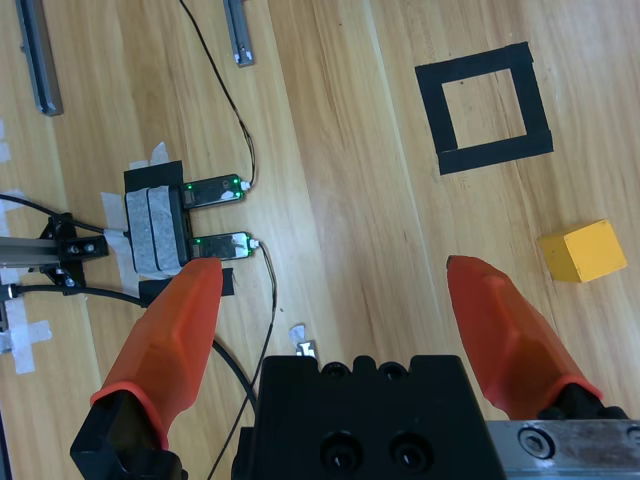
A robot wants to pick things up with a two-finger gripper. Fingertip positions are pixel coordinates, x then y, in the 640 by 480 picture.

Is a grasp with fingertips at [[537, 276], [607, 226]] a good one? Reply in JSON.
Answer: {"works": true}

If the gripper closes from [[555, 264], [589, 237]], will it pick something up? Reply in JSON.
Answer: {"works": false, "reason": "too_narrow"}

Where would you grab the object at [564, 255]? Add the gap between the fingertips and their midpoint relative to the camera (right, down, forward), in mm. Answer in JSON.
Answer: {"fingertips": [[568, 299], [573, 202]], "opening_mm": 84, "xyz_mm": [216, 2, 334]}

